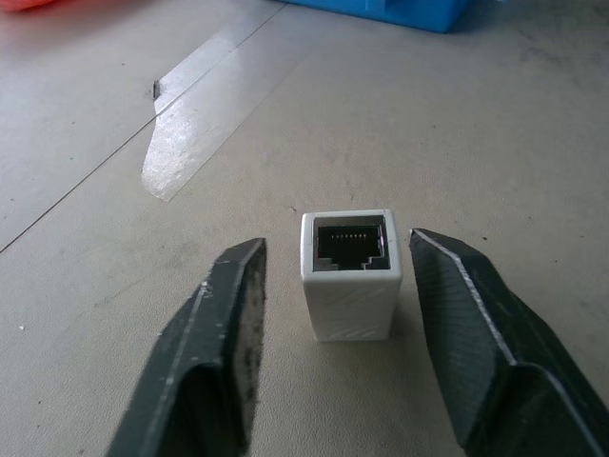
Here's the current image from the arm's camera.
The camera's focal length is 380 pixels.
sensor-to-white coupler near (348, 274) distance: 8 centimeters
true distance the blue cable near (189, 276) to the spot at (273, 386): not found
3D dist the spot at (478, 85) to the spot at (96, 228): 17 centimeters
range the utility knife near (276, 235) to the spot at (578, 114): no utility knife visible
